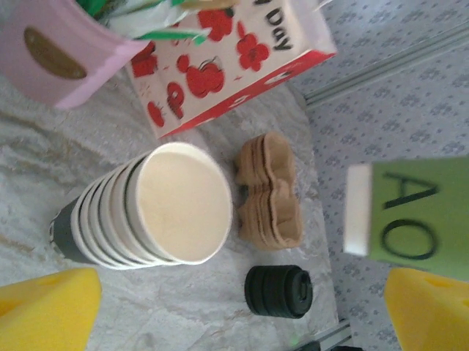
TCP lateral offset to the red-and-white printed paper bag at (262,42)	2.2cm to the right
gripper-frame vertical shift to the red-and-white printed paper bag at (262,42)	6.9cm up
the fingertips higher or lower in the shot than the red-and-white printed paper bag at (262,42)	lower
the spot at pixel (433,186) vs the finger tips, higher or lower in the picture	higher
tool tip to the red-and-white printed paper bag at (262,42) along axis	27.2cm
